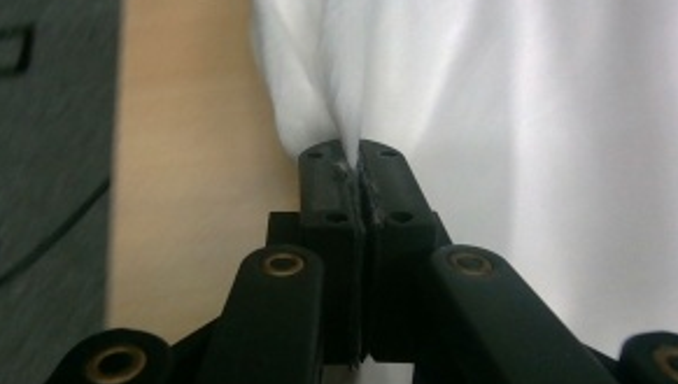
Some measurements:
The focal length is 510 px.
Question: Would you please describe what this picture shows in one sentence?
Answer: A black robotic gripper is pinching a piece of white fabric that lies on a light wooden surface, with a dark grey floor visible to the left.

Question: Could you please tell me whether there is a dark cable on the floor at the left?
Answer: Yes, there is.

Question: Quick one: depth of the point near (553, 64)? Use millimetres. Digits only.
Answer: 173

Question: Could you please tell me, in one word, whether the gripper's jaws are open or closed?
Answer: Closed

